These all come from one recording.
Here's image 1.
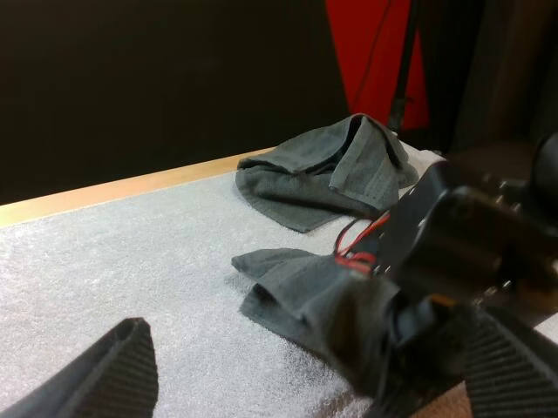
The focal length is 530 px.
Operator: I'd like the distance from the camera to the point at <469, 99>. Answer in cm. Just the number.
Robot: 122.9
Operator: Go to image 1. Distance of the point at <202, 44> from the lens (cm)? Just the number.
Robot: 87.5
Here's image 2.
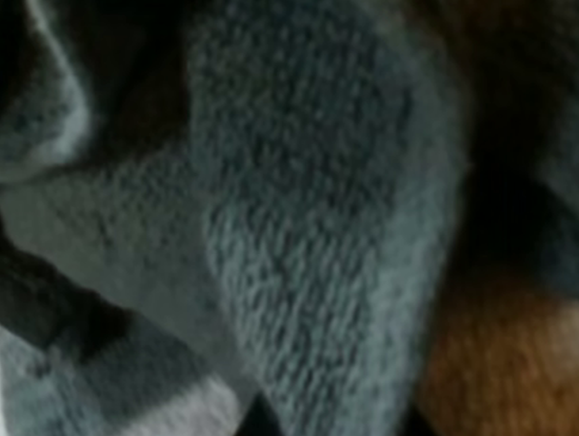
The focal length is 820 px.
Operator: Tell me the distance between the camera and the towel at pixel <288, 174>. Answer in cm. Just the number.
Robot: 10.7
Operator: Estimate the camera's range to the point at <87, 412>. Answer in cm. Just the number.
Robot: 18.5
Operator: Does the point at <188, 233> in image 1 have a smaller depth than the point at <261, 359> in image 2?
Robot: no
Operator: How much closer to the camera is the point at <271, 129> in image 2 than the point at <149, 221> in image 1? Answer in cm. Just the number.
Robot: 57.1
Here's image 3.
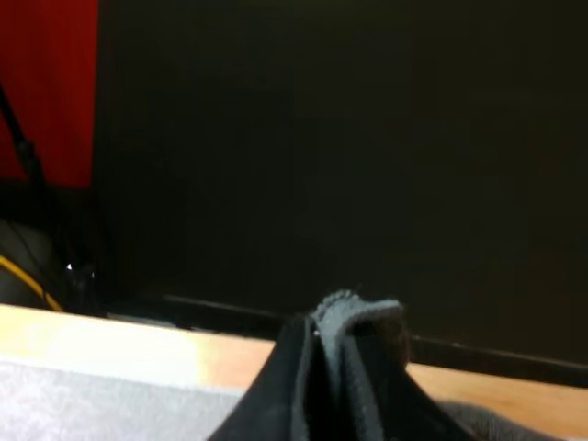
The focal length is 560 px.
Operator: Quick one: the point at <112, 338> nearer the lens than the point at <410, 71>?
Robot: yes
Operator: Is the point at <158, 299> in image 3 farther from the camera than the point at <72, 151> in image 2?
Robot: yes
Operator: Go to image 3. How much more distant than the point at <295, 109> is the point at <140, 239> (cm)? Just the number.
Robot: 23.9
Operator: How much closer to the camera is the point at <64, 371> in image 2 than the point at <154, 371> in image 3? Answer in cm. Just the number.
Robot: 34.5
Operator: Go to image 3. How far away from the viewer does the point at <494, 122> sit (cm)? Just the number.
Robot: 82.3
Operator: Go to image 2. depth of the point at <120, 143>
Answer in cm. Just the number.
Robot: 12.7
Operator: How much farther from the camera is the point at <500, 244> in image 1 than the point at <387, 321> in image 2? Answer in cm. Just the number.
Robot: 15.8
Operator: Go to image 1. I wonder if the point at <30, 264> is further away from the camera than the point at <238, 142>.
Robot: no
